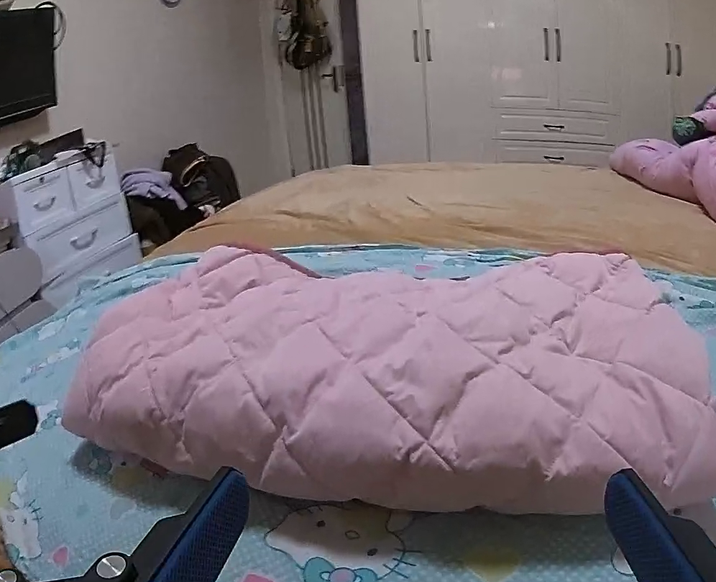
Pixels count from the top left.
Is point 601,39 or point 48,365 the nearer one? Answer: point 48,365
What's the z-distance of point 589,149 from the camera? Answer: about 246.8 centimetres
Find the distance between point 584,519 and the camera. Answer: about 24.5 centimetres
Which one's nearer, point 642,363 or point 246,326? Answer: point 642,363
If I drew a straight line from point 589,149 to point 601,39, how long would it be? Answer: about 77.4 centimetres
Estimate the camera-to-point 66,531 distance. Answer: about 29.2 centimetres
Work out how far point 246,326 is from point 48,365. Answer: about 45.5 centimetres
